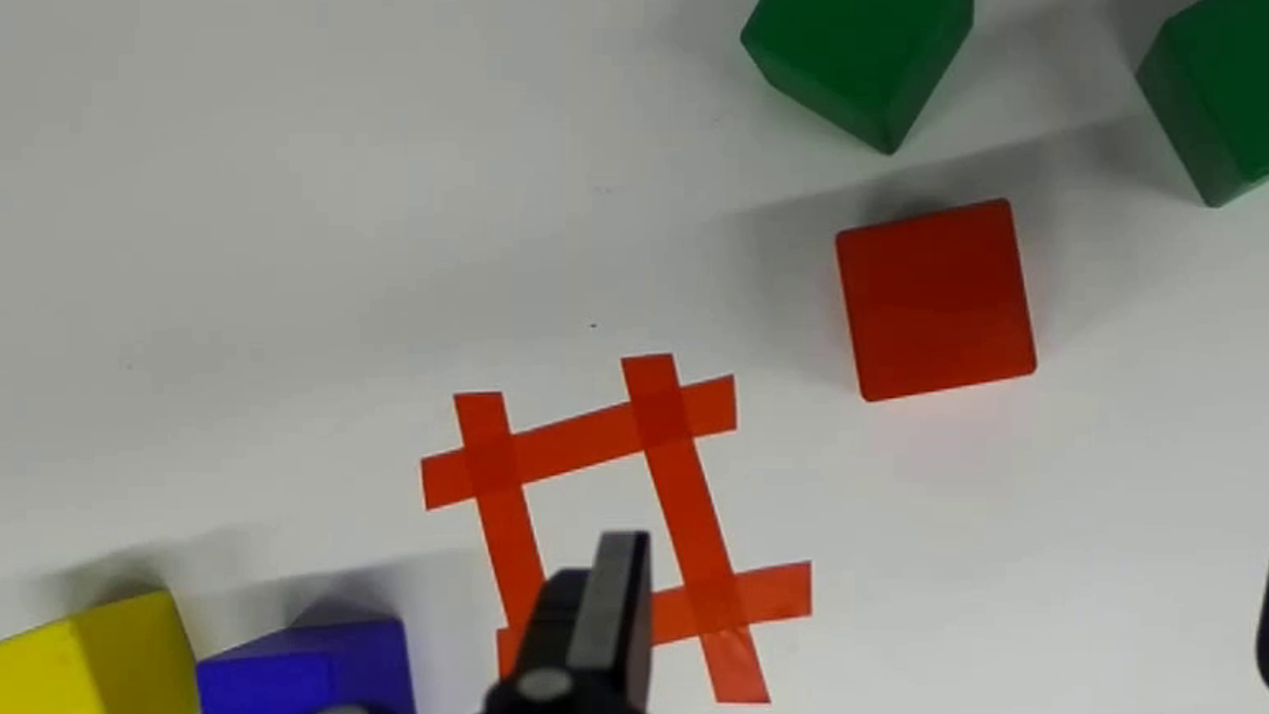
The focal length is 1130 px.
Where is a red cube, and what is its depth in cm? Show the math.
Location: (927, 268)
Edge pixels: (849, 316), (1023, 285)
Size in pixels = √((1023 − 849)² + (316 − 285)²) = 177 px
True size ≈ 4.9 cm
Distance = focal length × true size ÷ size in pixels = 1130 × 4.9 ÷ 177 = 31.3 cm
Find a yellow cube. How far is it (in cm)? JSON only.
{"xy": [81, 685], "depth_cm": 38.1}
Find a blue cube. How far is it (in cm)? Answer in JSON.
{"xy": [314, 668], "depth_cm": 36.3}
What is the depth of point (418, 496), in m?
0.406
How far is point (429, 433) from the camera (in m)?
0.404
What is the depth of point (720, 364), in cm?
38.1
